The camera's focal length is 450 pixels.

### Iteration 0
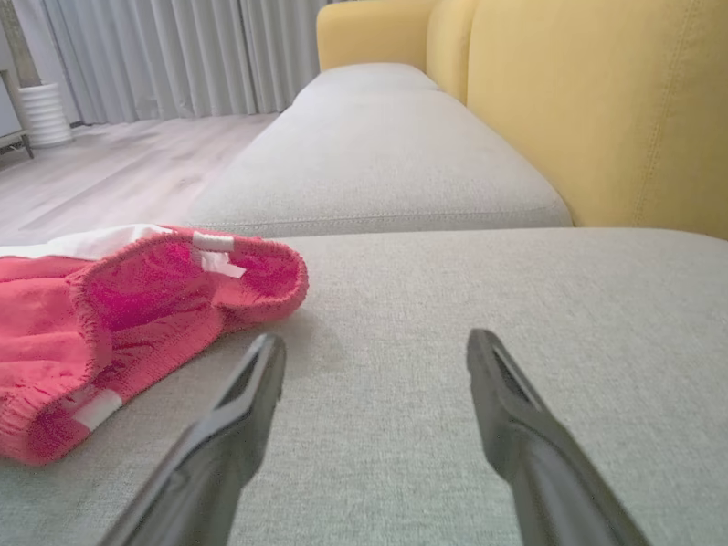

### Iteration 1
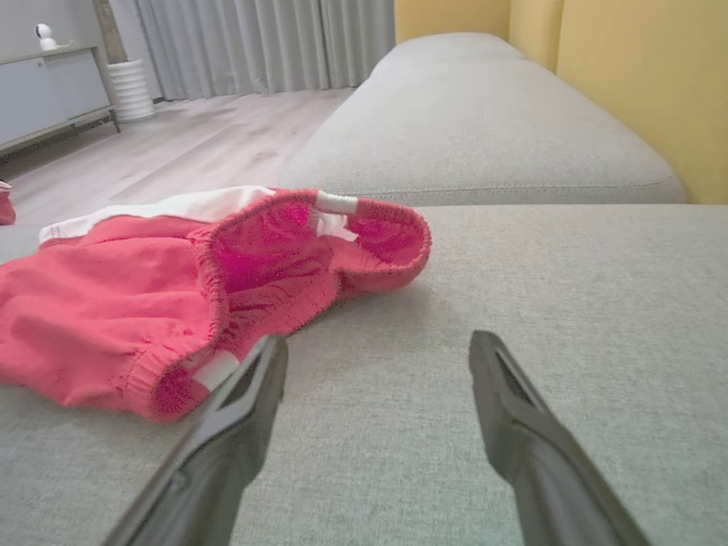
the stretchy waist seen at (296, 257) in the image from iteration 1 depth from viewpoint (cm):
24.6

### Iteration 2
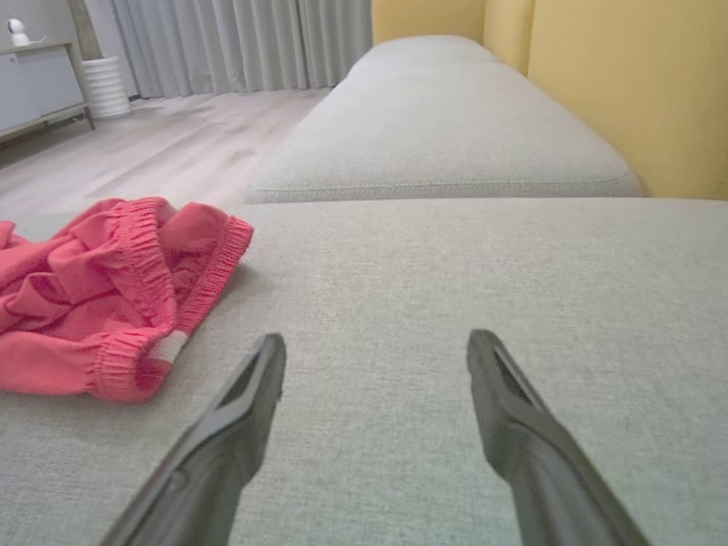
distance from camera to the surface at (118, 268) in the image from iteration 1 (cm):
26.1
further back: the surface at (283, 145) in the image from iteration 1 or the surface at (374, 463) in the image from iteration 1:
surface at (283, 145) in the image from iteration 1

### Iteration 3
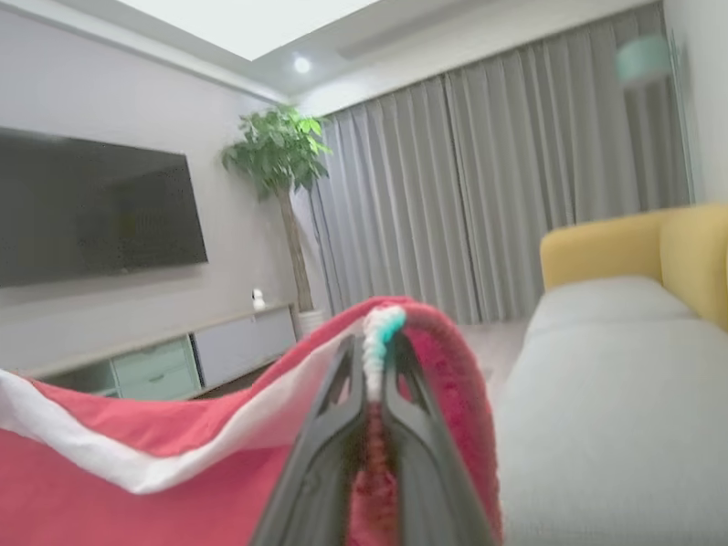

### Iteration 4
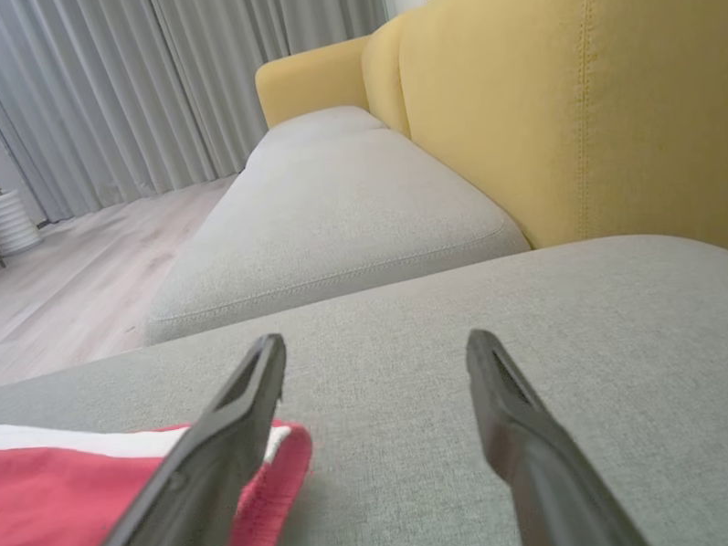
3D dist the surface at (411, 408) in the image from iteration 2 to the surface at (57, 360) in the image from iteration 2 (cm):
16.2
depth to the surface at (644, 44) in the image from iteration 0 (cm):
49.2
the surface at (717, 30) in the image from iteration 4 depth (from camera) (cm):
44.6
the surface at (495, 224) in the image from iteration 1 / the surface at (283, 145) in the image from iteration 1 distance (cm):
198.5
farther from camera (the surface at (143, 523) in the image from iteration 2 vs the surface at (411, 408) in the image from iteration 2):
surface at (411, 408) in the image from iteration 2
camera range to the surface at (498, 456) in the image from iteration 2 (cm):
8.0
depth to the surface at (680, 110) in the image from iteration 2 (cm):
54.6
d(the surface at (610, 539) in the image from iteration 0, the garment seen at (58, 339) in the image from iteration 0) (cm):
26.4
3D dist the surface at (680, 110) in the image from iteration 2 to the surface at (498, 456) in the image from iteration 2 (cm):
63.2
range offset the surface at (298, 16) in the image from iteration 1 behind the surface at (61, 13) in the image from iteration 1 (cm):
60.9
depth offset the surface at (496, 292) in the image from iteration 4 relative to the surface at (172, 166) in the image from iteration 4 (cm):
-326.9
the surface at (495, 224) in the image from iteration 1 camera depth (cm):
36.2
